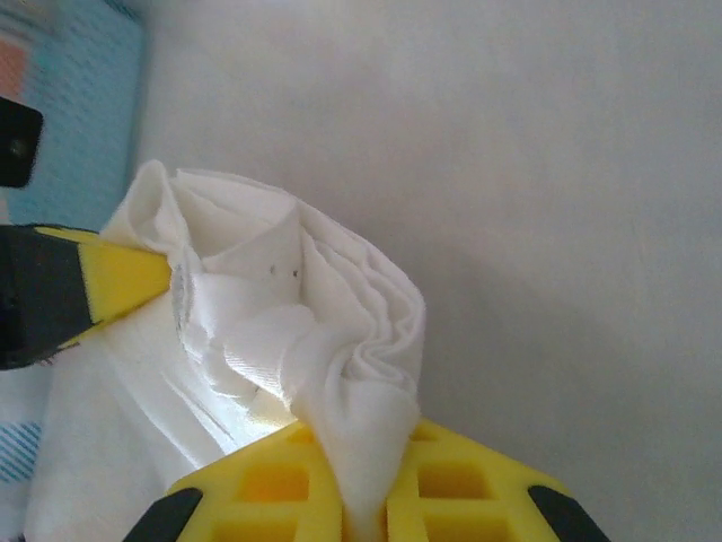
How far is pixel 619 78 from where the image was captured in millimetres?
156

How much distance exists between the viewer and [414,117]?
0.220 m

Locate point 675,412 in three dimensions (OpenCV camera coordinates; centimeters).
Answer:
(9.7, 4.3, 13.4)

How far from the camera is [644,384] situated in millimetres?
140

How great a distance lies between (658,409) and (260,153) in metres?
0.272

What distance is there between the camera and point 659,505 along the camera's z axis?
0.134m

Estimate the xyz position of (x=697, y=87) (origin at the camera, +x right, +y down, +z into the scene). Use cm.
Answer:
(10.9, -5.9, 14.0)

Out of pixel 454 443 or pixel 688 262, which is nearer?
pixel 454 443

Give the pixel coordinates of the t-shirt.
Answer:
[306, 328]

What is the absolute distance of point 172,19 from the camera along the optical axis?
468mm

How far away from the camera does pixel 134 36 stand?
49.3 cm

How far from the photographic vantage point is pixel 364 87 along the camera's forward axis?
0.811ft

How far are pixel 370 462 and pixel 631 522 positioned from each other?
120 millimetres

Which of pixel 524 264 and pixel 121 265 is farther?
pixel 121 265

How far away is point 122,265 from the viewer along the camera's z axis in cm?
19.4

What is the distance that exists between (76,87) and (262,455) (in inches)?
19.98

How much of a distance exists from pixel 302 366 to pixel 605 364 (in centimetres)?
11.4

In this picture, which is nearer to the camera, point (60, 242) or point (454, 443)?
point (454, 443)
